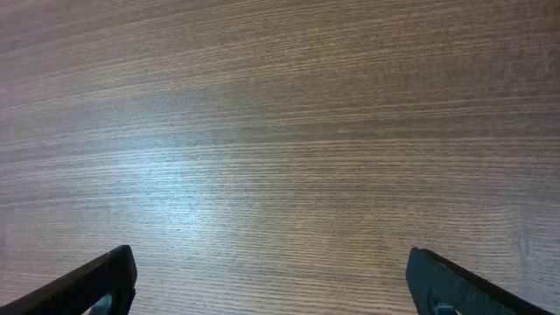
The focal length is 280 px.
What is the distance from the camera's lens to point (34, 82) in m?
0.311

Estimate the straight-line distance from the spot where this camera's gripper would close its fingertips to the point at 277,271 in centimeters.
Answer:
12.2

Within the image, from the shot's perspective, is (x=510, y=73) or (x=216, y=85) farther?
(x=216, y=85)

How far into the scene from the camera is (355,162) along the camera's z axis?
0.673 ft

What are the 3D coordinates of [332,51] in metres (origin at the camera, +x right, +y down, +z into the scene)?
(0.044, -0.083, 0.224)

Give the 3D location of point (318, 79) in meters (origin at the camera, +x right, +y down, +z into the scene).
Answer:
(0.032, -0.061, 0.224)

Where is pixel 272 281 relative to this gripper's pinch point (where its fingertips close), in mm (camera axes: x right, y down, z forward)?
(-3, 56, 111)

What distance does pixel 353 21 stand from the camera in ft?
0.735

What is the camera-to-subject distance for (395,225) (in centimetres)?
19.1

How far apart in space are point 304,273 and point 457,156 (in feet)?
0.430

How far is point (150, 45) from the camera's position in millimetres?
276

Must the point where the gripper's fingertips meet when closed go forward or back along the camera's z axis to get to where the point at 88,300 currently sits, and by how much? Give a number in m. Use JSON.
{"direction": "back", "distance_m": 0.024}

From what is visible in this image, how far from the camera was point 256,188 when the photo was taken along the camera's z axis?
22.1cm

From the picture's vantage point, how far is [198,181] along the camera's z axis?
0.236 meters

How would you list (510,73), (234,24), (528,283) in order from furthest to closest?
(234,24) > (510,73) > (528,283)

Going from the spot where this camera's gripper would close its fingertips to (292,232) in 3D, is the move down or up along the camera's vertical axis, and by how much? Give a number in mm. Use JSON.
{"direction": "down", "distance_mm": 21}

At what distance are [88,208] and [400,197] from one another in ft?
0.881

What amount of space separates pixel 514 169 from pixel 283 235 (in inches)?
6.23

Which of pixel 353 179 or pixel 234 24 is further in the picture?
pixel 234 24

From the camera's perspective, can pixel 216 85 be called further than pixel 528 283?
Yes

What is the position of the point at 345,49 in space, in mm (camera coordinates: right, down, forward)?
(53, -84, 222)

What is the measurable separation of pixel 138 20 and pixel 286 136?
20.2 cm

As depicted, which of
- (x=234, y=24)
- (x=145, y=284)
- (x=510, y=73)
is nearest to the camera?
(x=510, y=73)

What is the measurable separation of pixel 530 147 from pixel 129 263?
22.9 centimetres

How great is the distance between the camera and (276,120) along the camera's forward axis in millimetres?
227

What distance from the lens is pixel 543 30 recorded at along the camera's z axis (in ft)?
0.616

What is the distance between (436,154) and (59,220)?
0.331m
